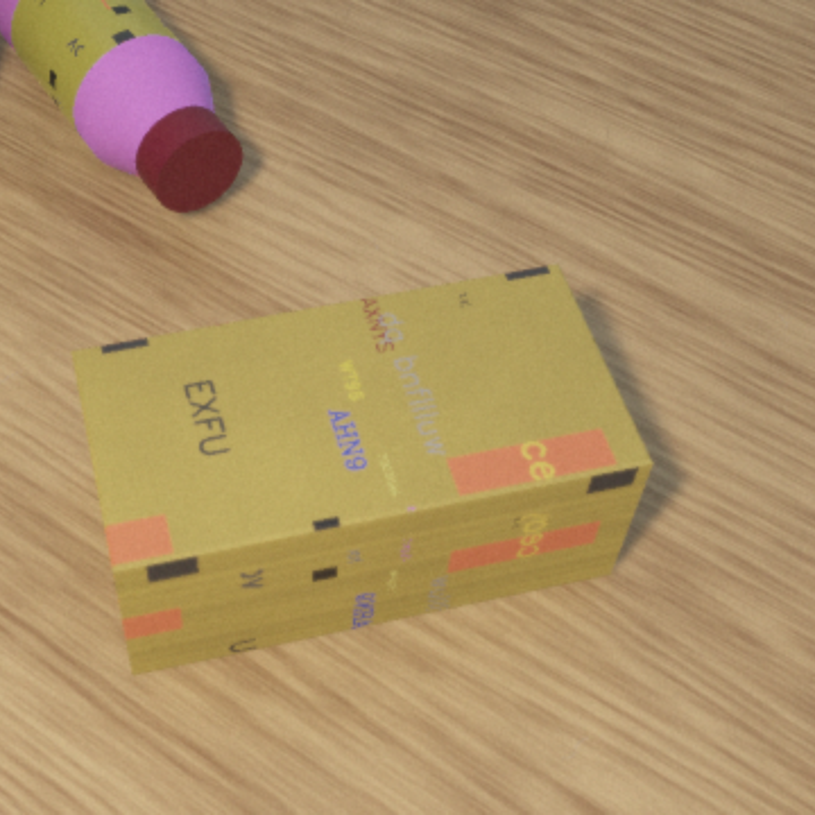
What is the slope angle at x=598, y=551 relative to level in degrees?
90

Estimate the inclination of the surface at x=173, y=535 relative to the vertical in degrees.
90

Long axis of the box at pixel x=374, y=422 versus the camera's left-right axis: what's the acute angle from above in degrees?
16

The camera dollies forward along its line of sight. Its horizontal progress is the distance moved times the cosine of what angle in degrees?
53

